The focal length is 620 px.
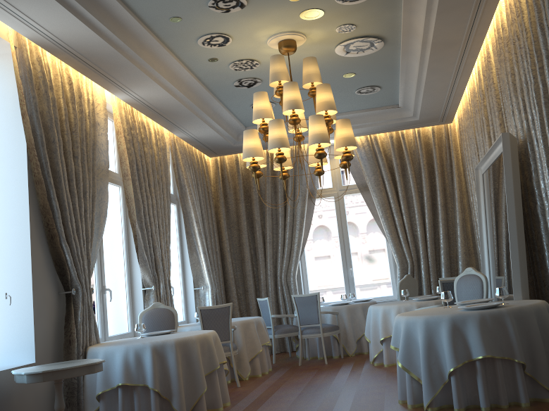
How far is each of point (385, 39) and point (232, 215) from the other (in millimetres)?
5868

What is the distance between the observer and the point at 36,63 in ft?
22.6

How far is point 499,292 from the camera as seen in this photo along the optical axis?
5.93 metres

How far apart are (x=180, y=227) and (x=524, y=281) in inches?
270

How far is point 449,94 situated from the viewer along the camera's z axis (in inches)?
399

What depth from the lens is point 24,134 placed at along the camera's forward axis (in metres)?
6.69

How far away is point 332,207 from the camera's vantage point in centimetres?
1932

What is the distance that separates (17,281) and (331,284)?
43.9ft

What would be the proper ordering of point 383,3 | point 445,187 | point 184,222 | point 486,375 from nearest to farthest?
1. point 486,375
2. point 383,3
3. point 184,222
4. point 445,187

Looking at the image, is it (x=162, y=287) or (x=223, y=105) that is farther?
(x=223, y=105)

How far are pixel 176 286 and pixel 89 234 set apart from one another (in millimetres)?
4435

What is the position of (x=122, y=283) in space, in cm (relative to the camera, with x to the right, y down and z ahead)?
(-222, 114, 930)

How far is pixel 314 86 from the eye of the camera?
7.70 m

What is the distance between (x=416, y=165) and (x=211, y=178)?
422 centimetres

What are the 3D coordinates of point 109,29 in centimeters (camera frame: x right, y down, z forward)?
(-175, -187, 664)

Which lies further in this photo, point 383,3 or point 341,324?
point 341,324

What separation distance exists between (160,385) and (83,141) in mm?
3072

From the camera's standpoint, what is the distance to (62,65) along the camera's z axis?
752 centimetres

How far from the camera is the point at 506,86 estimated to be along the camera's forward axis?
287 inches

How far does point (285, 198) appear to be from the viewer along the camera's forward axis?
12.8 metres

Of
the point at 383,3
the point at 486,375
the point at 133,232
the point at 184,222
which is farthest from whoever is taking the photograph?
the point at 184,222

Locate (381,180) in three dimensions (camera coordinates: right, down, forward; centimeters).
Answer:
(211, -49, 1225)
